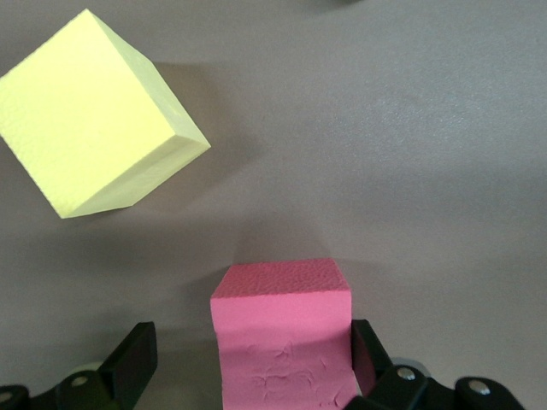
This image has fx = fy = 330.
Laterally, the red foam cube at (282, 329) lies away from the gripper tips by 0.013 m right.
The range from the camera to the red foam cube at (282, 329) is 0.137 m.
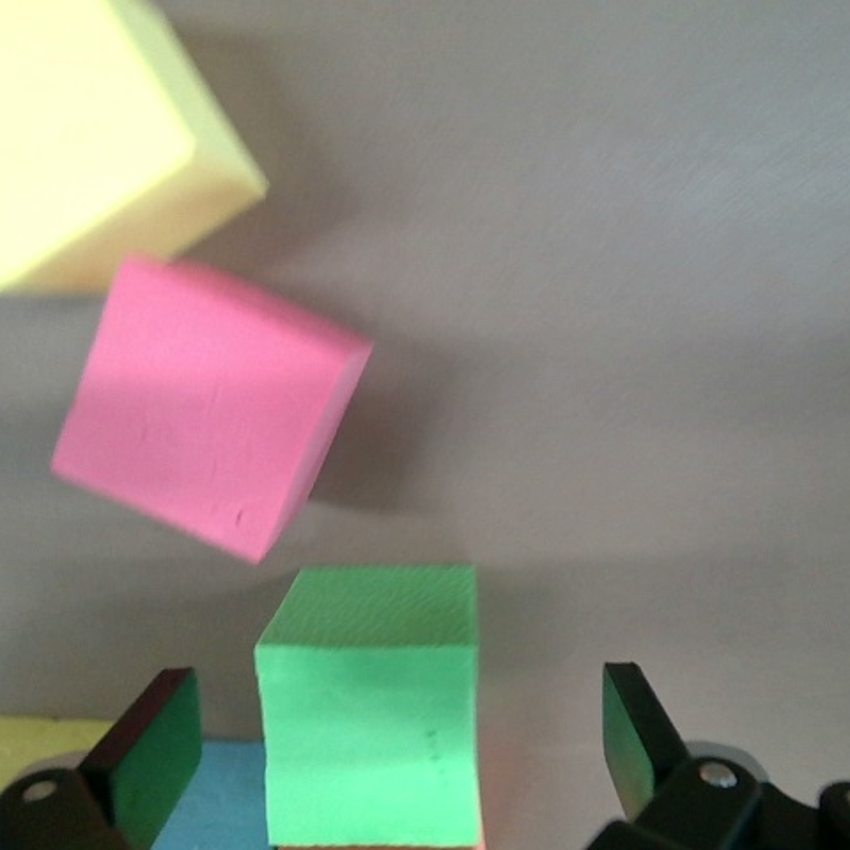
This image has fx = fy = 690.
Laterally, the green block at (372, 698) lies away from the gripper tips by 0.008 m left.
The range from the camera to the green block at (372, 698) is 0.179 m.
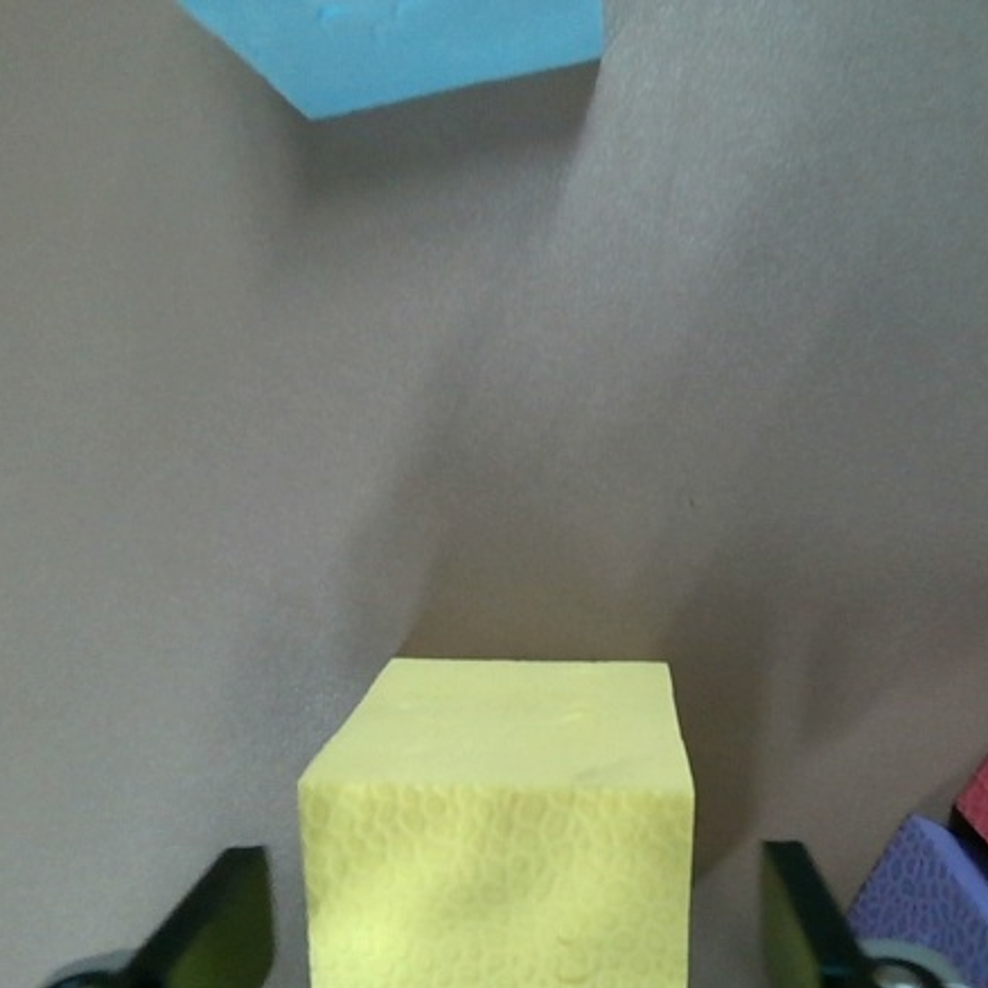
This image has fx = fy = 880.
Laterally, the blue block at (413, 46) lies away from the gripper tips by 0.016 m left.
The range from the camera to the blue block at (413, 46) is 0.147 m.
